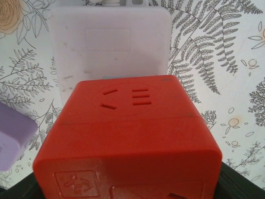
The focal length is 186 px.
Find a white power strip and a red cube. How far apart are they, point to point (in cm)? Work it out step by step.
White power strip: at (111, 47), depth ≈ 12.0 cm
Red cube: at (128, 134), depth ≈ 6.6 cm
Gap across the image ≈ 4.7 cm
Depth gap = 12.0 − 6.6 = 5.4 cm
Distance = √(gap across the image² + depth gap²) = √(4.7² + 5.4²) = 7.2 cm
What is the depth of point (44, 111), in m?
0.181
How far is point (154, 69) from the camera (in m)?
0.125
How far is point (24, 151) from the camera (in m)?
0.207
